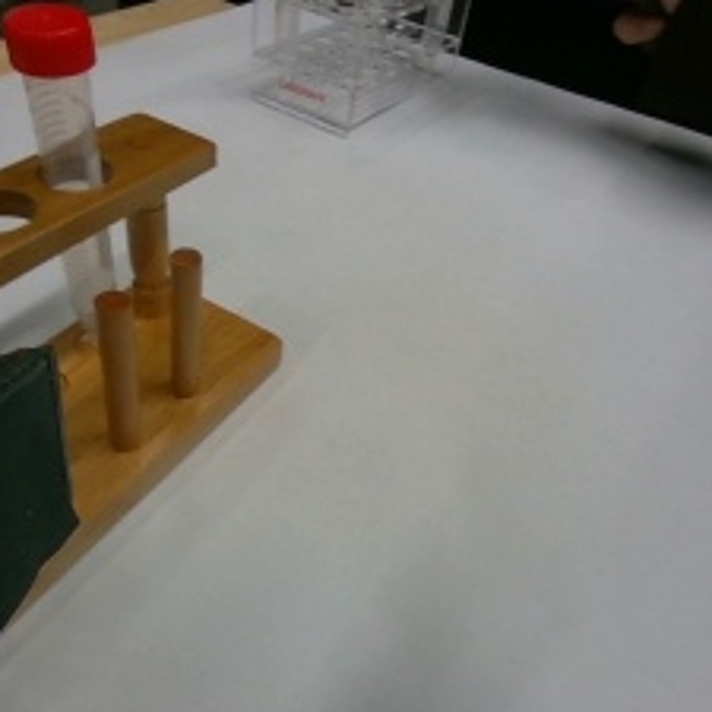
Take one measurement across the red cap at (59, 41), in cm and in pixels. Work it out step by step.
Physical span ≈ 2.0 cm
Edge pixels: (7, 41), (93, 41)
Span in the image = 93 - 7 = 86 px
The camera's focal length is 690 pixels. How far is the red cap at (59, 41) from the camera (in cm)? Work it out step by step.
Distance = focal length · physical span / span in the image = 690 · 2.0 / 86 = 16.0 cm
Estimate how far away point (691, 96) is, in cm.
42.0
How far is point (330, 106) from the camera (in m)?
0.46
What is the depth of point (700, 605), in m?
0.22
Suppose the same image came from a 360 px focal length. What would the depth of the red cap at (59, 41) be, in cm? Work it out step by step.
Distance = focal length · physical span / span in the image = 360 · 2.0 / 86 = 8.4 cm
